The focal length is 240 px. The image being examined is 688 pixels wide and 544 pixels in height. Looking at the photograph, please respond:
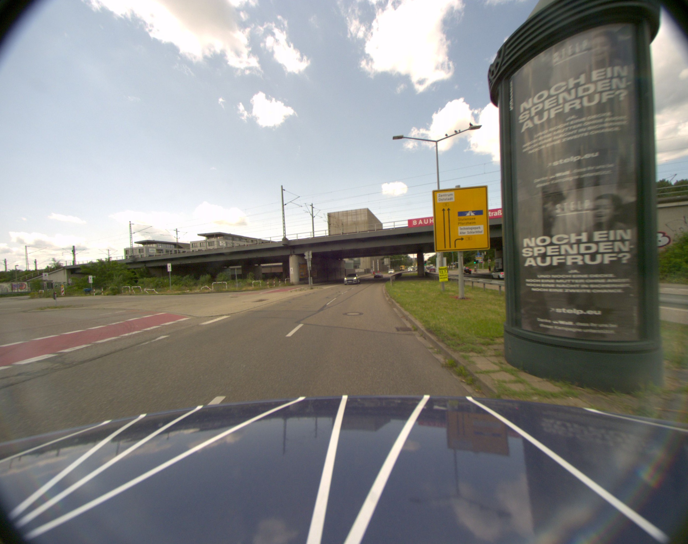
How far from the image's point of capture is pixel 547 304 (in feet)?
9.51

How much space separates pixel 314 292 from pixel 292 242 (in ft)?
58.0

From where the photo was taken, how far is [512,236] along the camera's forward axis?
328 centimetres

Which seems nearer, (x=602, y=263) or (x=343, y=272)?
(x=602, y=263)

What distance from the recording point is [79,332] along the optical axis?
8.31 metres

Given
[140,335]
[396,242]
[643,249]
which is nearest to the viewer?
[643,249]

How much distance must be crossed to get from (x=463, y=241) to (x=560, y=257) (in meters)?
9.36

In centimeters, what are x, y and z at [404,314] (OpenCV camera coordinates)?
(208, 142, 855)

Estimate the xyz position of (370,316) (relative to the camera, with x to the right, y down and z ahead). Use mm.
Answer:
(950, 1572, 9170)

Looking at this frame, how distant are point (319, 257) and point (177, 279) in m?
28.4

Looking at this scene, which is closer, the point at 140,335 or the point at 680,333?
the point at 680,333

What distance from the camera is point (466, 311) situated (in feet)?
29.0

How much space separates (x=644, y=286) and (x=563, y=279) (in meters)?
0.68

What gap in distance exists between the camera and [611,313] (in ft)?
8.49

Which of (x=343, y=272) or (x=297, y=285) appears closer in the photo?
(x=297, y=285)

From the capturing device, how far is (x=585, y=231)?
2662mm

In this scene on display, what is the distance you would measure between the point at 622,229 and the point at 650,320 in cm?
101

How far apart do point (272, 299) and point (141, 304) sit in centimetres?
978

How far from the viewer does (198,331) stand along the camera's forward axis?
748 cm

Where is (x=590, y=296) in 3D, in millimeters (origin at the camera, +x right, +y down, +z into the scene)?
(2696, 240, 2652)

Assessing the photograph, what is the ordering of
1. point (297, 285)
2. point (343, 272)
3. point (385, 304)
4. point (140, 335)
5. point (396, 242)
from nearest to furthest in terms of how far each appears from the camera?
1. point (140, 335)
2. point (385, 304)
3. point (396, 242)
4. point (297, 285)
5. point (343, 272)

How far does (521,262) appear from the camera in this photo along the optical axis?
318 centimetres

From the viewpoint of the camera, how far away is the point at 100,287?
3839 centimetres
